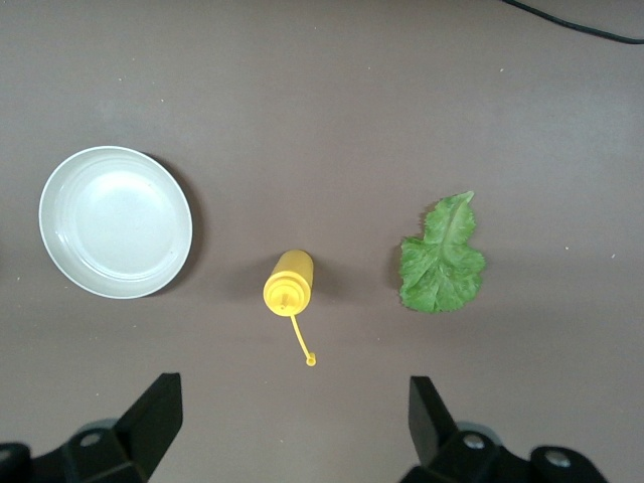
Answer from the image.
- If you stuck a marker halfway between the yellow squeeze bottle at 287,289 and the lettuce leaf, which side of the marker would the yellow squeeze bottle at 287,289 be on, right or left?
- Left
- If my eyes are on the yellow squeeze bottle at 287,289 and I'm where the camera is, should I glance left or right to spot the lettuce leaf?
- Right
